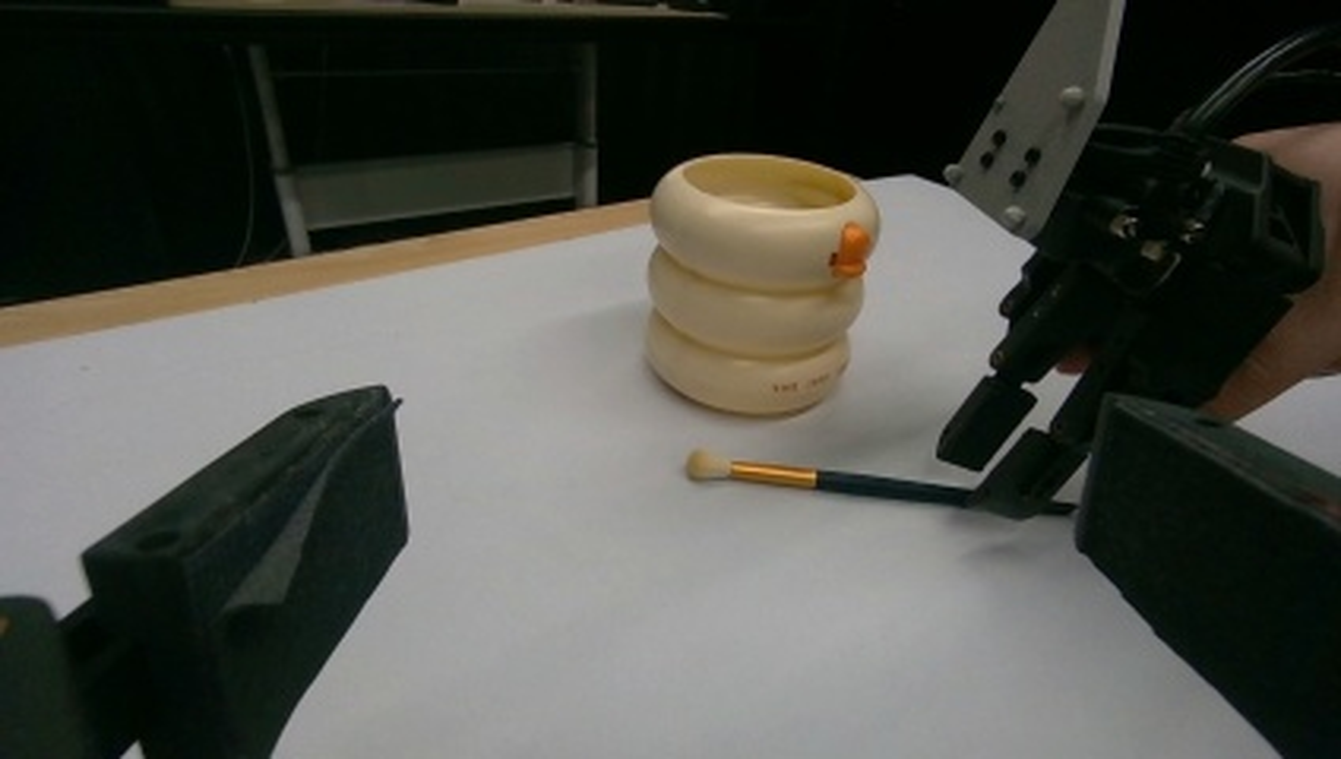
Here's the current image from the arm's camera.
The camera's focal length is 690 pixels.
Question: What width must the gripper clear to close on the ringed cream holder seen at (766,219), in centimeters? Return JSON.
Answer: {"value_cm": 9.4}

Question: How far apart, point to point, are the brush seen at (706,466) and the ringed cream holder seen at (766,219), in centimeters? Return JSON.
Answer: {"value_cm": 10.3}

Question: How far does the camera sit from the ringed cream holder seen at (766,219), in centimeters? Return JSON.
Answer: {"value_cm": 27.3}

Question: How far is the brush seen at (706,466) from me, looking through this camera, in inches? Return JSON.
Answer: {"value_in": 11.2}

